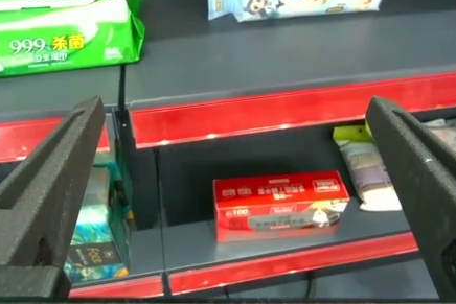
### From the image, estimate how long the red box really is. No need to be exact.
From one end to the other, the red box is roughly 9 inches.

### For my depth test, please say which of the green wipes pack and the red box is the farther object.
As for the green wipes pack and the red box, the farther away is the red box.

